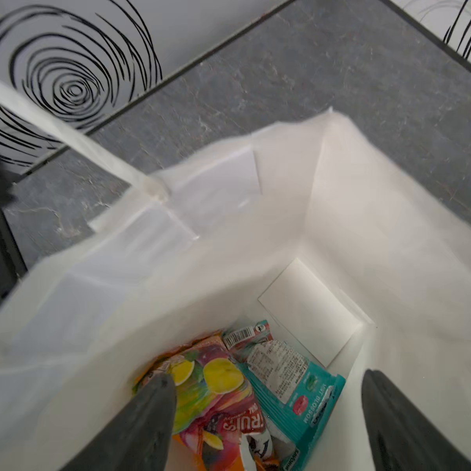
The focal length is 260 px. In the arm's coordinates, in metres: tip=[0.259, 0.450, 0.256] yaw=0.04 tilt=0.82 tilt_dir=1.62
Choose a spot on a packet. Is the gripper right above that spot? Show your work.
Packet: pixel (219, 420)
Going straight down, the gripper lands at: (271, 353)
Offset right in the image ~ -0.041 m
Offset up in the image ~ -0.042 m
Image right, in the arm's axes = (cos(yaw), sin(yaw)) = (cos(0.04), sin(0.04)) = (0.999, 0.040)
Image up, in the arm's axes = (-sin(yaw), cos(yaw)) = (-0.040, 0.999)
Move = offset right * image right + offset up * image up = -0.041 * (0.999, 0.040) + (-0.042) * (-0.040, 0.999) = (-0.039, -0.044) m
Target = tip + move = (0.259, 0.450) + (-0.039, -0.044) = (0.220, 0.406) m
Distance to move = sqrt((-0.039)**2 + (-0.044)**2) = 0.059 m
Lined up (within 0.02 m)? 0.059 >= 0.02, so no
